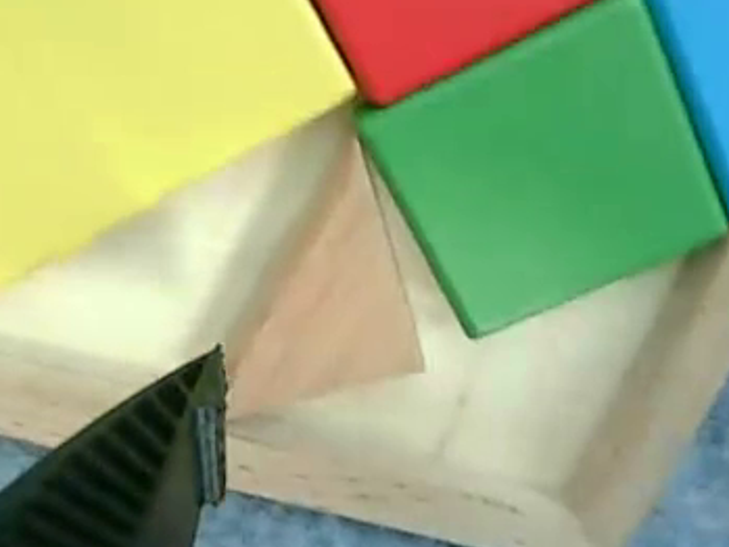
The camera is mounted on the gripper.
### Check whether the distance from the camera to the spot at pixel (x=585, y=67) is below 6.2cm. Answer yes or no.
no

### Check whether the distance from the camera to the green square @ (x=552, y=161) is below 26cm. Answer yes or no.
yes

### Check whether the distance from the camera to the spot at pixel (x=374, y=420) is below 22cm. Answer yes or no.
yes

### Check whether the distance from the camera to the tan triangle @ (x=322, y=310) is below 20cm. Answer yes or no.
yes

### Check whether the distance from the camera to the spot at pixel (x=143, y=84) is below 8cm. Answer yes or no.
no

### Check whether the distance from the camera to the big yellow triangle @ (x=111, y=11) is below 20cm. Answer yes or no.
yes

